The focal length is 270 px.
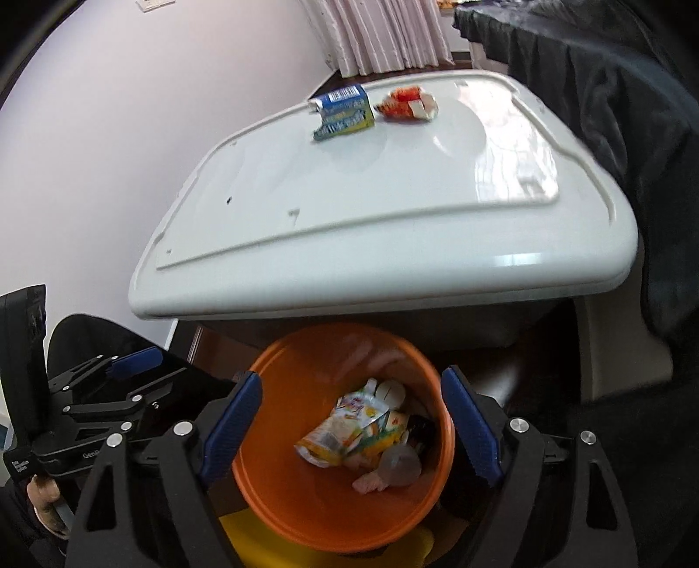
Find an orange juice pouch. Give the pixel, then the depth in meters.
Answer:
(336, 432), 0.409 meters

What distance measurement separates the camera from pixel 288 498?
0.259 metres

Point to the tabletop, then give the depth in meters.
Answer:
[392,205], 0.215 meters

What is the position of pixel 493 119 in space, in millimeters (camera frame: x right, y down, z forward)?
(174, -226, 239)

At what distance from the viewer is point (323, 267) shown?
8.01 inches

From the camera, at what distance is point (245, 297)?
22.2cm

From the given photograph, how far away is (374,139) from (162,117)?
0.733m

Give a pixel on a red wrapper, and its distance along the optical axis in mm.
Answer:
[409,104], 254 mm

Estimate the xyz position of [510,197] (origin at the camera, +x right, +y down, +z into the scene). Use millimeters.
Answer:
(128, -85, 178)

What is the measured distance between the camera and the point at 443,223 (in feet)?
0.619

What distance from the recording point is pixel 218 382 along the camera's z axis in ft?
1.330

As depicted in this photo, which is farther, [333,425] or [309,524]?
[333,425]

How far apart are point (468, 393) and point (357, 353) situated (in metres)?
0.250

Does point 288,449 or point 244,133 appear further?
point 244,133

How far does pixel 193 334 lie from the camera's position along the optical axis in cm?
72.4

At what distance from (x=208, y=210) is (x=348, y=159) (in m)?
0.218

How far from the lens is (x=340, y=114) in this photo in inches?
11.23

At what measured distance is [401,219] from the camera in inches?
8.00

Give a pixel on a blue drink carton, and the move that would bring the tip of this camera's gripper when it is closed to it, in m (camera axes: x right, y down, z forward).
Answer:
(342, 112), offset (-0.013, -0.281, 0.152)

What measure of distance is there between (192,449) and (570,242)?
0.784 feet
